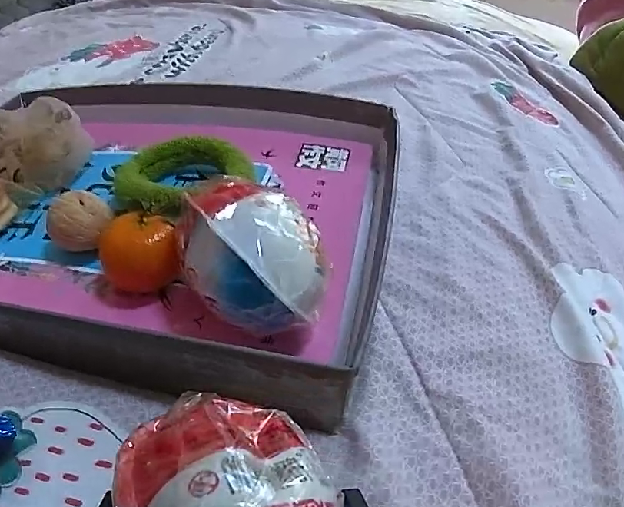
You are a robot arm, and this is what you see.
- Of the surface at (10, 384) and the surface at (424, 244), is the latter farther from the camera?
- yep
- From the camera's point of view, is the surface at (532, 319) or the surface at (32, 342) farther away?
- the surface at (532, 319)
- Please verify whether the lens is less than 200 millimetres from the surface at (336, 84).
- nope
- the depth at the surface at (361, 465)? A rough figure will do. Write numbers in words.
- one hundred forty-two millimetres
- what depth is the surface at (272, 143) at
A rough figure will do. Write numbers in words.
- three hundred ten millimetres
